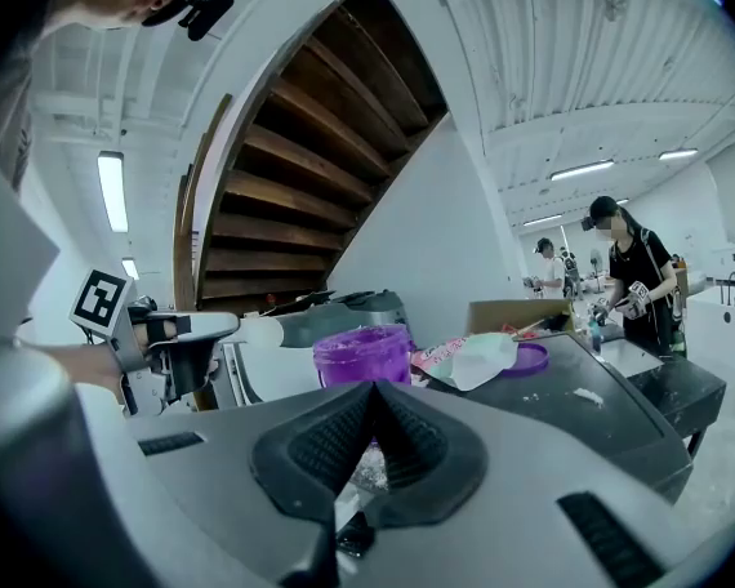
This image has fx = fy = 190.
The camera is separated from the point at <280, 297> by one thousand eight hundred forty millimetres.
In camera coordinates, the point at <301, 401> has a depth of seventy-eight millimetres.
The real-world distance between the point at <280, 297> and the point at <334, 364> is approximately one thousand seven hundred sixty-eight millimetres.
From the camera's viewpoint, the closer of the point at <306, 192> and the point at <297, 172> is the point at <297, 172>.
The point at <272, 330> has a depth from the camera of two hundred forty-eight millimetres.
